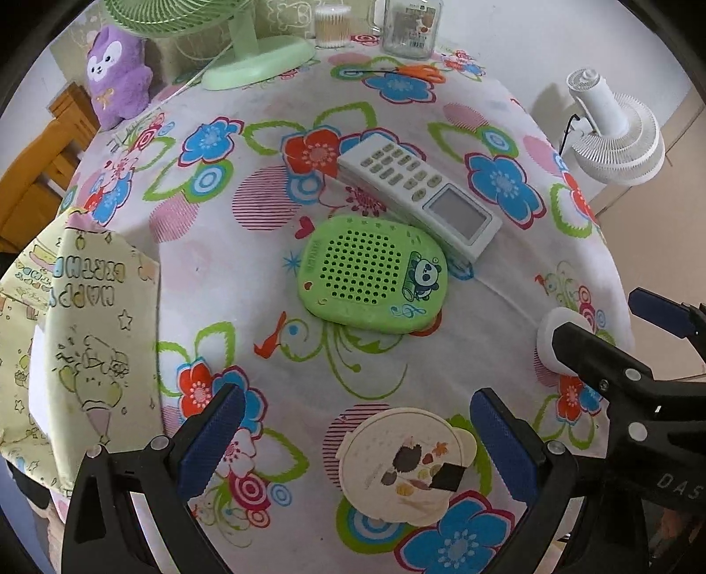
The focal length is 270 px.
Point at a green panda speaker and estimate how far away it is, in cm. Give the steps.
Location: (375, 274)
Endpoints: (300, 257), (447, 291)
Apparent size = √((447 - 300)² + (291 - 257)²) = 151 px
Real size ≈ 9.3 cm
Depth = focal length × real size / apparent size = 270 × 9.3 / 151 = 16.6 cm
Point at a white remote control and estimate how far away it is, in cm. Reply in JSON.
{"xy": [419, 191], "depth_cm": 16.5}
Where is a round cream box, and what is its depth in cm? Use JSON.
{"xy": [404, 463], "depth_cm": 13.4}
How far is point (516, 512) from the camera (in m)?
0.127
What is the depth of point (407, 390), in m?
0.153
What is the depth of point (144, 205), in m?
0.187
